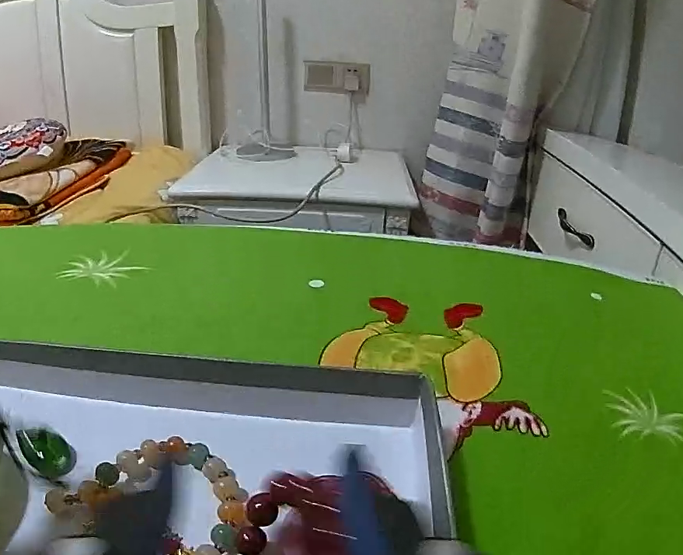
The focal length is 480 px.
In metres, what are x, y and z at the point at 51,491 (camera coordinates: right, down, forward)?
(-0.116, 0.085, 0.154)

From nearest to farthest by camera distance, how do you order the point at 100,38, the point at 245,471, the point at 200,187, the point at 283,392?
the point at 245,471
the point at 283,392
the point at 200,187
the point at 100,38

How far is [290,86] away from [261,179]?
0.376m

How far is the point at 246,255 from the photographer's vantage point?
1.178 feet

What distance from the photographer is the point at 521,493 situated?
185 mm

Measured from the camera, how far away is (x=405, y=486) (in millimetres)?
182

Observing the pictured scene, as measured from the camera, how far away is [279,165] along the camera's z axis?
1.146 metres

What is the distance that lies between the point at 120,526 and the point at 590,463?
21.3 centimetres

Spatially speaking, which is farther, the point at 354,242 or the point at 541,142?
the point at 541,142

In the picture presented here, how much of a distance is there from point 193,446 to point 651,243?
1.643ft

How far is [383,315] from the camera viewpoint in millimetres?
301

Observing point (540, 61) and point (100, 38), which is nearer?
point (540, 61)

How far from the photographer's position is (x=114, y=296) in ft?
0.987

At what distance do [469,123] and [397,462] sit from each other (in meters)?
0.897

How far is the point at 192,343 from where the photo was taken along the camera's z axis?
10.41 inches

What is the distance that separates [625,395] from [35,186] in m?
1.106

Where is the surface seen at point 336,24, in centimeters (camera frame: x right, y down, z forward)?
(1.1, -68.3, 116.9)

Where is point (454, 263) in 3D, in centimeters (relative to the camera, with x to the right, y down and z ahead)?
(8.8, -1.2, 36.8)

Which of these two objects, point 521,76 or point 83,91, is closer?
point 521,76

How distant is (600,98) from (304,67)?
0.779 metres

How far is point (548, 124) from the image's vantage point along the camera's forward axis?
0.769 m

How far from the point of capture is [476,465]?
19.8cm

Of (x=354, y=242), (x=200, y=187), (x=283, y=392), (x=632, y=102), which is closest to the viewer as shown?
(x=283, y=392)
